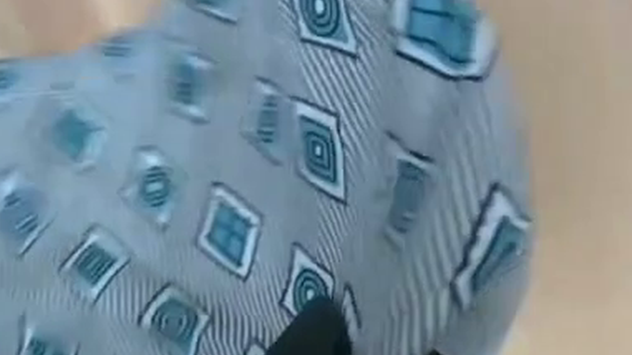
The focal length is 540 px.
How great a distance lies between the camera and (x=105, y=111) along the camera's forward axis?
151 millimetres

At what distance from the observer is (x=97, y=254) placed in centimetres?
14.4

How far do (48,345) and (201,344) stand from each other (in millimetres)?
45

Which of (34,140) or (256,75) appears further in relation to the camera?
(34,140)

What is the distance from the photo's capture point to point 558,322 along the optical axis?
147mm

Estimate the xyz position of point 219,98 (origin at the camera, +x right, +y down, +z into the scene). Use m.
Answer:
(-0.025, -0.020, 0.138)

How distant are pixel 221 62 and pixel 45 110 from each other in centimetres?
5.7

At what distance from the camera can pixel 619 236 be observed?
0.460 feet

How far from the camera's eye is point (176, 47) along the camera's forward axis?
144mm

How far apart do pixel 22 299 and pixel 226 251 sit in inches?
2.42

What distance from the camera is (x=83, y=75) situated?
151mm

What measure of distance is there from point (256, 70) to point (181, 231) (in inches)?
1.79

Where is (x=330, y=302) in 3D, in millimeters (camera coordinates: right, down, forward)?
(3, 24, 99)

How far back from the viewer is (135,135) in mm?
149

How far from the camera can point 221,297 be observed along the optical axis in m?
0.128

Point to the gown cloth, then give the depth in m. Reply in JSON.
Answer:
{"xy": [241, 201], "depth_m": 0.131}
